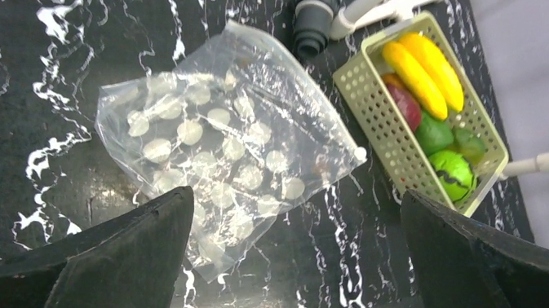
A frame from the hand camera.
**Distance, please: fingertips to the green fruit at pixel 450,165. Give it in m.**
0.410 m.

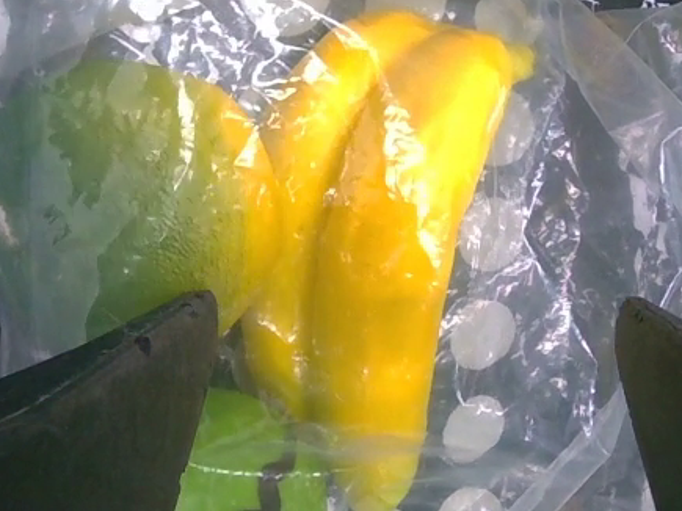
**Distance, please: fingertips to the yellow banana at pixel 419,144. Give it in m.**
0.045 m.

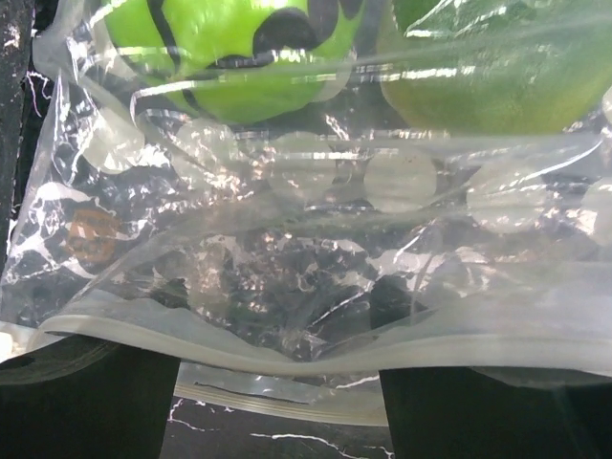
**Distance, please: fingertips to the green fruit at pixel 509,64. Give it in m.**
0.122 m.

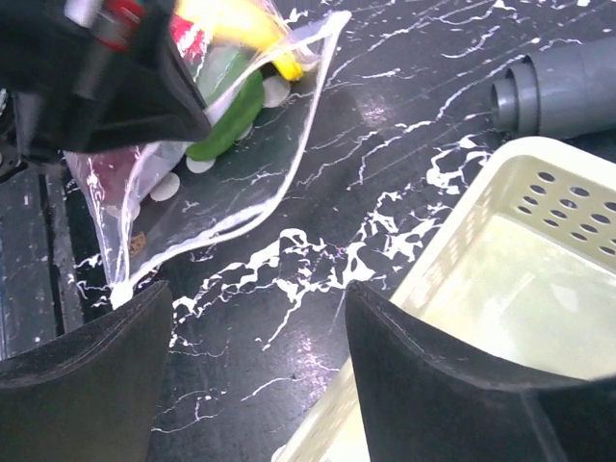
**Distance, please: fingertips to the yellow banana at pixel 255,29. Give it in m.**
0.206 m.

